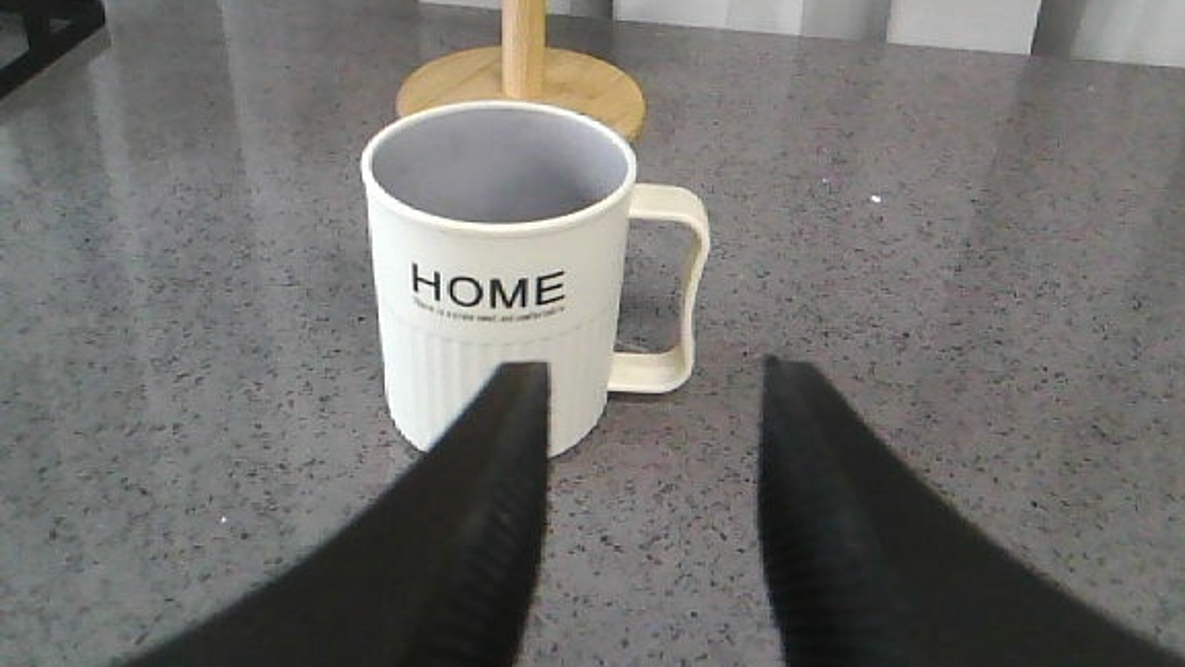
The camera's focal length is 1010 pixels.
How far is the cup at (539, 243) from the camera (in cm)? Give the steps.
True size ≈ 11.6 cm
Opposite edges: (524, 104), (562, 450)
Size in pixels = √((562 - 524)² + (450 - 104)²) = 348 px
Depth = focal length · true size / size in pixels = 1010 · 11.6 / 348 = 33.7 cm
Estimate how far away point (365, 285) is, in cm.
41.0
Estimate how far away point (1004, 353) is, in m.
0.405
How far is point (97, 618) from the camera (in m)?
0.276
